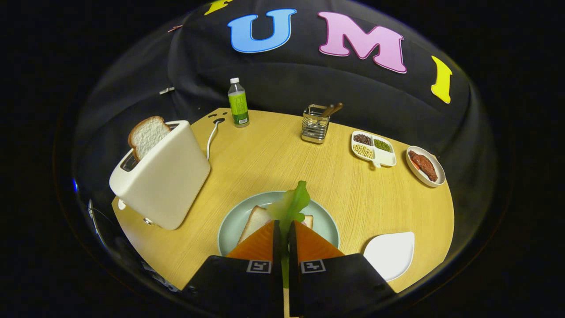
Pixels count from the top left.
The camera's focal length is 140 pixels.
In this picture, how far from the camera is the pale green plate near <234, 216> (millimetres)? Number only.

230

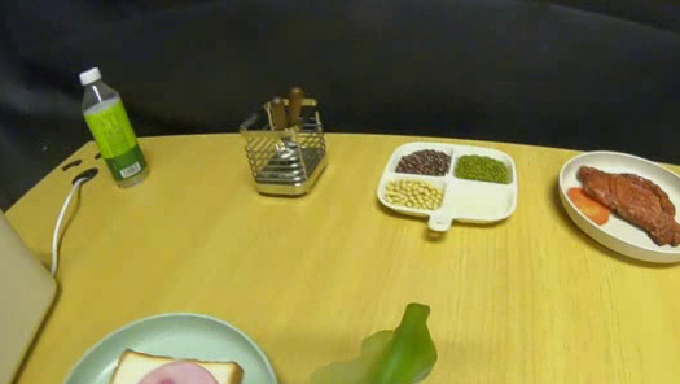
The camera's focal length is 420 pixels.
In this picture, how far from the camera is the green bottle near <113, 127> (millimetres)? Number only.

567

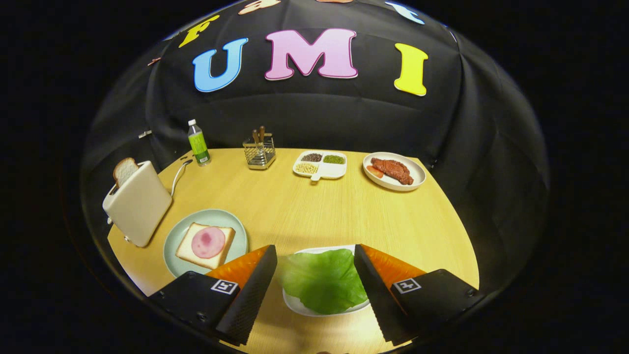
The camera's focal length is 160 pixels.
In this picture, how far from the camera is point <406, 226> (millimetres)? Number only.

298

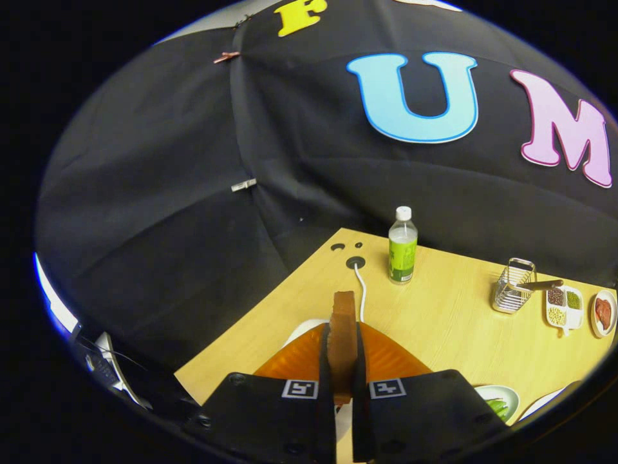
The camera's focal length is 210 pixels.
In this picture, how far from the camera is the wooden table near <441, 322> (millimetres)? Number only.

331

